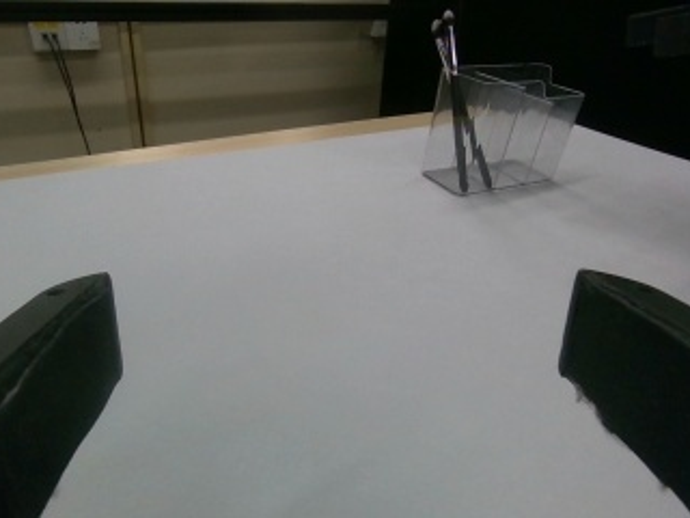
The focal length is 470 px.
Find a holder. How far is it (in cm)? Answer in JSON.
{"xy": [514, 113], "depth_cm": 39.5}
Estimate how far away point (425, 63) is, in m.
1.325
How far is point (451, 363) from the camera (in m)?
0.250
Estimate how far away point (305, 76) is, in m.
1.688
